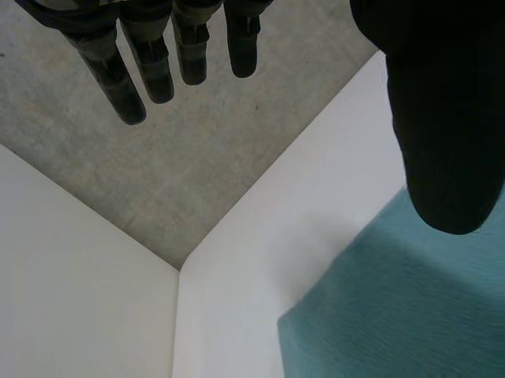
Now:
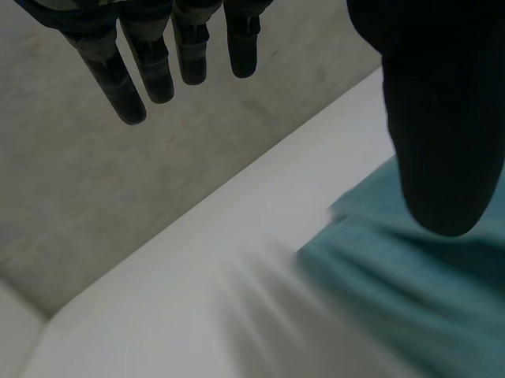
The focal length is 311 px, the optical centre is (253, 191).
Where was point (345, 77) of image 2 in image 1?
out of view
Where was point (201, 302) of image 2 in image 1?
[361, 218]
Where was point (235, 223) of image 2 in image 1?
[361, 139]
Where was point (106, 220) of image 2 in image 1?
[210, 168]
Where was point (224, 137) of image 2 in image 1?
[315, 58]
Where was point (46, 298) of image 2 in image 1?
[172, 249]
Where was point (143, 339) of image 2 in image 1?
[301, 264]
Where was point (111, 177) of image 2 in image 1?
[208, 123]
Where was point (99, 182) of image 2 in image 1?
[197, 130]
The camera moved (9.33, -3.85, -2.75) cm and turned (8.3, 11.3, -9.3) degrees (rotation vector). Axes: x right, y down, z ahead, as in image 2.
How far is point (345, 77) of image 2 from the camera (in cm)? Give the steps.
Match in image 1: out of view, so can't triangulate
Estimated depth ≈ 74.8 cm
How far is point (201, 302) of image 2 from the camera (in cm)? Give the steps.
Match in image 1: (361, 218)
Lens distortion: small
Without the rotation = (361, 218) rotated by (-8.3, -11.3, 9.3) degrees = (289, 274)
Shift in x = 289 - 201 = 88 px
Pixels from centre = 289 - 253 = 36 px
Depth = (focal length × move right - pixels from centre × move ahead) / shift = (311 × 9.33 - 36 × (-2.75)) / 88 = (2901.63 - (-99)) / 88 = 3000.63 / 88 = 34.1 cm
